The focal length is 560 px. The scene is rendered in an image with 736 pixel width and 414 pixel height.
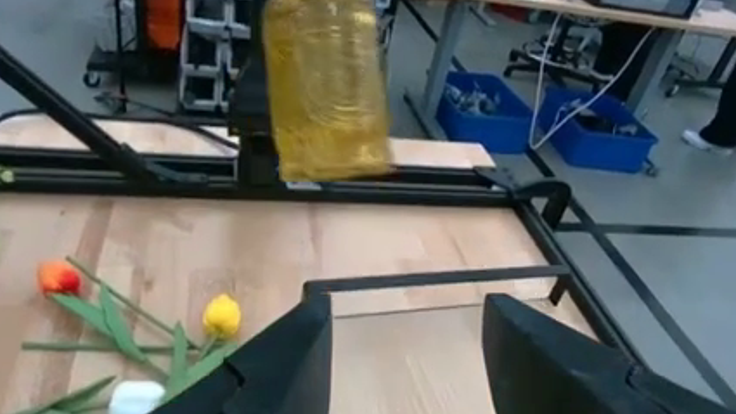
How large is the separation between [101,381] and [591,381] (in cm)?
47.7

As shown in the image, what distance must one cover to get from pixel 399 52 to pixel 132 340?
3.288m

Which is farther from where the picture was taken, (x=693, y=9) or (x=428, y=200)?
(x=693, y=9)

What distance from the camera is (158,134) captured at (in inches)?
31.03

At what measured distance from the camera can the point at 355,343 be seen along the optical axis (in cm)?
36.3

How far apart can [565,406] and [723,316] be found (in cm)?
241.4

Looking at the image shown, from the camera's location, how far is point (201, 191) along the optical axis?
0.694m

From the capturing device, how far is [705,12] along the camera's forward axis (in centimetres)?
265.6

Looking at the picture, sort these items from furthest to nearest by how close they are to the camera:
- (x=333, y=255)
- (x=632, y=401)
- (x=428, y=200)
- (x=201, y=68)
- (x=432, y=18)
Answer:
(x=432, y=18)
(x=201, y=68)
(x=428, y=200)
(x=333, y=255)
(x=632, y=401)

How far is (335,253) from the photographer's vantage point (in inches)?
26.13

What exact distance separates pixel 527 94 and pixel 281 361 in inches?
132.00

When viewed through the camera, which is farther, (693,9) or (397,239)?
(693,9)

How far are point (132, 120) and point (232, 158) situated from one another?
0.600 feet

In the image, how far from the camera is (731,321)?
2074mm

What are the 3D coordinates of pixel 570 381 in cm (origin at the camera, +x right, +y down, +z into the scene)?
(2.5, 2.2, 7.1)

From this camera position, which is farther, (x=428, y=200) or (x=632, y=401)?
(x=428, y=200)

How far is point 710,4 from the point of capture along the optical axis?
278.3 centimetres

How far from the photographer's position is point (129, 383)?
445 mm

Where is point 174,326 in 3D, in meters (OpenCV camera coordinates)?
(-0.187, 0.115, 0.528)

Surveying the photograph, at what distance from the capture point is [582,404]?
0.223 ft

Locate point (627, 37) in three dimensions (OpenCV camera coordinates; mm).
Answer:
(1374, -899, 3024)

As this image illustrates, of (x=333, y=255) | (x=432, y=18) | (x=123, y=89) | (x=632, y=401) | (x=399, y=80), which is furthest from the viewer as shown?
(x=432, y=18)

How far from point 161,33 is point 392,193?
217.7 cm
